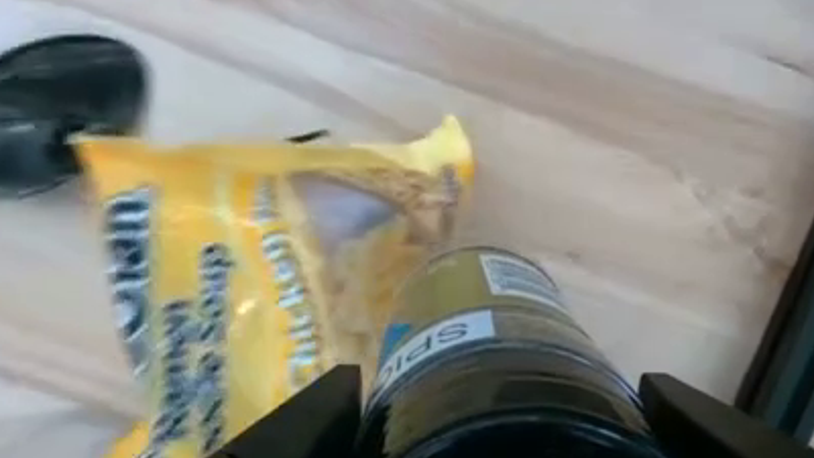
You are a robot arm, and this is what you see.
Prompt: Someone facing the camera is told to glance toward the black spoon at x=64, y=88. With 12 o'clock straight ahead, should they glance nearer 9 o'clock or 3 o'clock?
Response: 3 o'clock.

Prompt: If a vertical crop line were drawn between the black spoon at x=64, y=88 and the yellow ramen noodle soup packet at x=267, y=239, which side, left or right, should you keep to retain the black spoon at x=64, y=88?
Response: Left.

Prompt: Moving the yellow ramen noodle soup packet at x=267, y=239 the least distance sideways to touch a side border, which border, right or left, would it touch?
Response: Left.

